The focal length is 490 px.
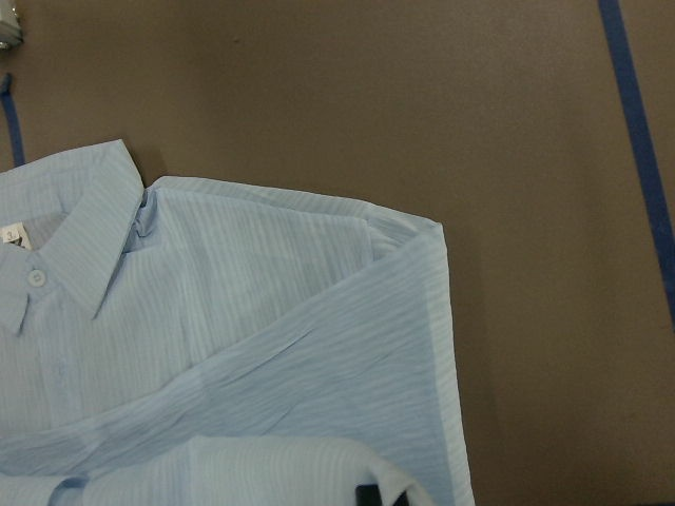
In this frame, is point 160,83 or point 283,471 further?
point 160,83

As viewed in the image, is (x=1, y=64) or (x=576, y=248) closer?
(x=576, y=248)

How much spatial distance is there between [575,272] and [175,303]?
24.5 centimetres

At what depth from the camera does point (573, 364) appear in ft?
0.874

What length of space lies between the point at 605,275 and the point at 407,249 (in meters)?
0.107

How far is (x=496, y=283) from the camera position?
0.276 meters

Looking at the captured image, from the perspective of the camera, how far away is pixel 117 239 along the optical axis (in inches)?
12.96

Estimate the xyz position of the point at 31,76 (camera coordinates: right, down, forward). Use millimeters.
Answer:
(-223, -127, 351)

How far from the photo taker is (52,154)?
347mm

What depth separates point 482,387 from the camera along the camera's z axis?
0.277 m

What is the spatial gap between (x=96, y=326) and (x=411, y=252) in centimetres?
22.3

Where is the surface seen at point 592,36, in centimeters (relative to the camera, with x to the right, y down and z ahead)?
(13.8, -11.8, 26.5)

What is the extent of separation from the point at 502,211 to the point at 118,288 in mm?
253

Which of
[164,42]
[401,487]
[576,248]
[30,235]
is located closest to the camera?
[401,487]

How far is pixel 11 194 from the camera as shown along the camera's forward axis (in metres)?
0.355

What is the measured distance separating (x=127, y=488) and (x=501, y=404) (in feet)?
0.641

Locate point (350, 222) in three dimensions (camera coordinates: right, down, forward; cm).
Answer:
(0.7, -1.7, 29.3)

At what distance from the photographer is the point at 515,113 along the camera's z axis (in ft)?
0.901

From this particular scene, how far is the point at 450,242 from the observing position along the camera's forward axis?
282mm

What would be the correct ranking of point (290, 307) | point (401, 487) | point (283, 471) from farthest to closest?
point (290, 307) → point (283, 471) → point (401, 487)

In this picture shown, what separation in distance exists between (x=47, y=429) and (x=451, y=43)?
37.3 centimetres

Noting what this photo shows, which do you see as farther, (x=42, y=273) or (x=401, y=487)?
(x=42, y=273)

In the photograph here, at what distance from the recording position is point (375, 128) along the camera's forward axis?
0.293 meters
